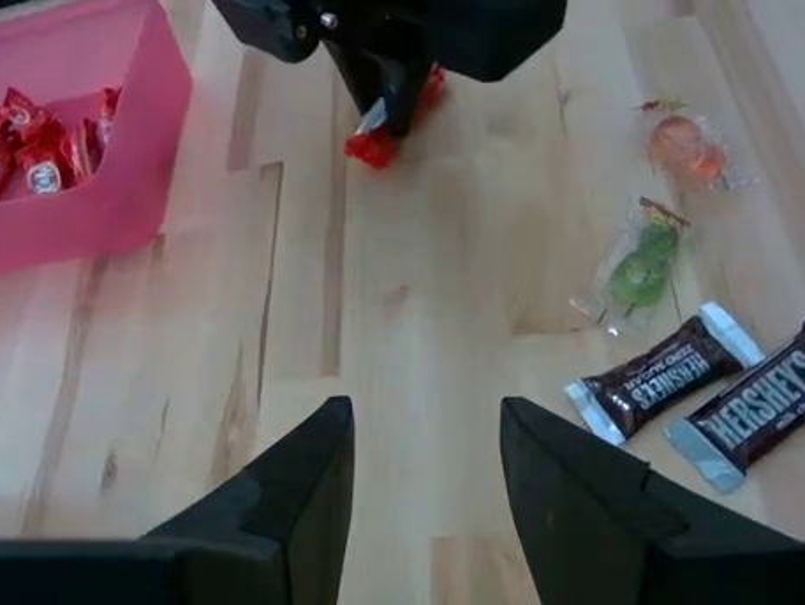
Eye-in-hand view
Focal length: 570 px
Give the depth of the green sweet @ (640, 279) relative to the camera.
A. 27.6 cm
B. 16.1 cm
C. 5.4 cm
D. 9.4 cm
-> A
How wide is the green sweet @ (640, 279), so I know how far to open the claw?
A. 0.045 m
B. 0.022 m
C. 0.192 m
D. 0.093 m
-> B
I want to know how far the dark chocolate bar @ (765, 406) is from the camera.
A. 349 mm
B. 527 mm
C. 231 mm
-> C
